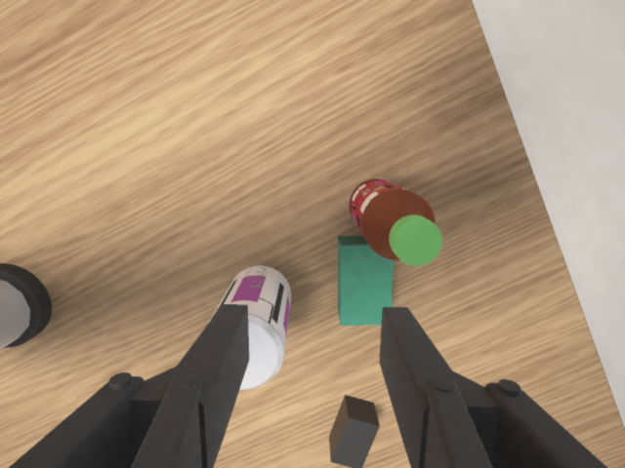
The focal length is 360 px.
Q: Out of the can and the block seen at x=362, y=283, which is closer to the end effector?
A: the can
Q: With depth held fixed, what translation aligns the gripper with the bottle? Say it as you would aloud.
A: two inches right, one inch up
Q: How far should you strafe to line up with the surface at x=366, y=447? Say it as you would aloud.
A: two inches right
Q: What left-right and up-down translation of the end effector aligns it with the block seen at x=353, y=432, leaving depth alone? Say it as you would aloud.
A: two inches right, nine inches down
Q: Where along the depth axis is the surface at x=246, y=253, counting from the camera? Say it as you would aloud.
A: fifteen inches
